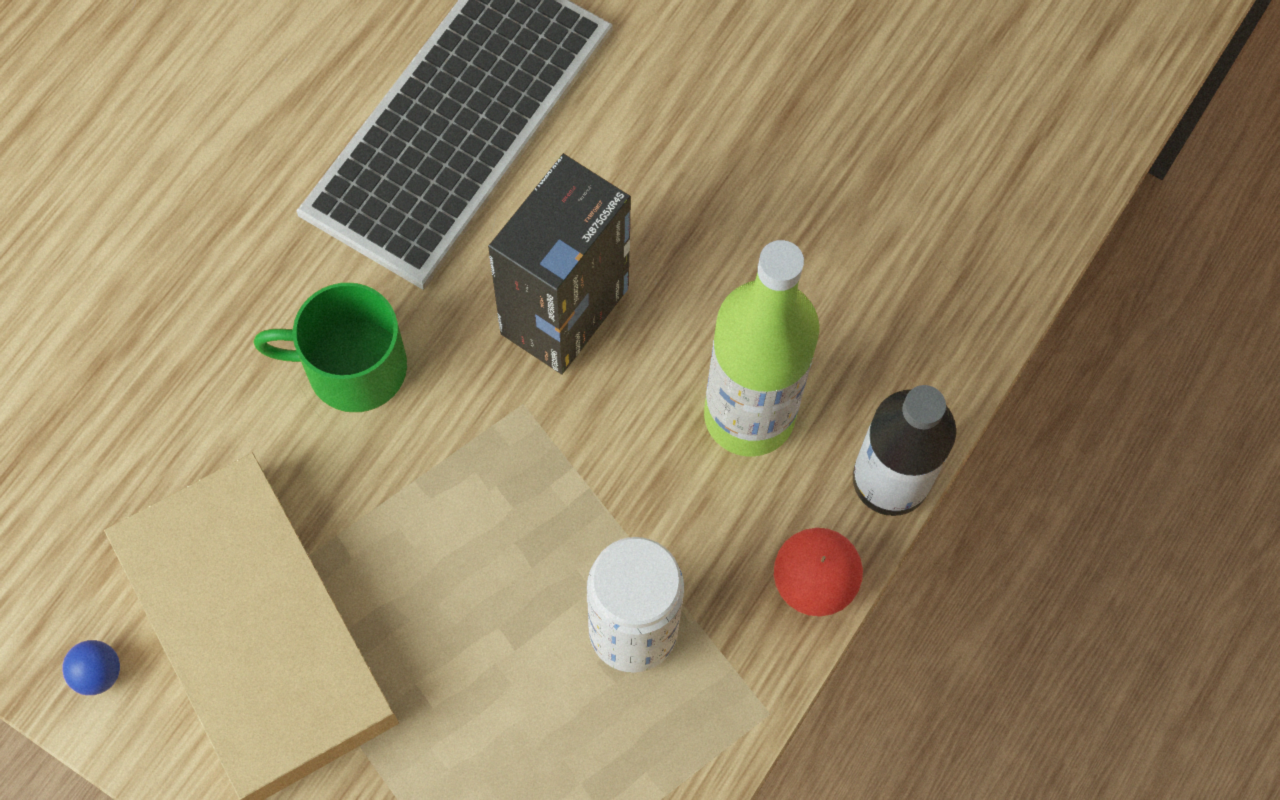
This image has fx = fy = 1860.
Query: Estimate the real-world distance between the box at (250, 629) and point (886, 662). A rough figure will do. Answer in a sentence.
Result: I get 1.0 m.
Query: Tell me how far into the scene the jar at (634, 604) sits, measured from the camera. A rough figure will do. Tell me briefly.
Result: Close to 1.3 m.
Query: Between point (887, 604) and the mug at (344, 346), how far is it? A rough figure will do. Answer in a sentence.
Result: I'd say 0.9 m.
Query: How far is the keyboard at (452, 130) from me, looking through this camera? A rough figure will do. Answer in a sentence.
Result: The depth is 1.6 m.
Query: How much distance lies between the keyboard at (452, 130) and the jar at (634, 604), point to point? A rough figure will do. Tell me briefly.
Result: About 0.5 m apart.
Query: Point (886, 662) vs the box at (250, 629): how much deeper into the scene is the first? A rough figure will do. Tell me briefly.
Result: 0.8 m.
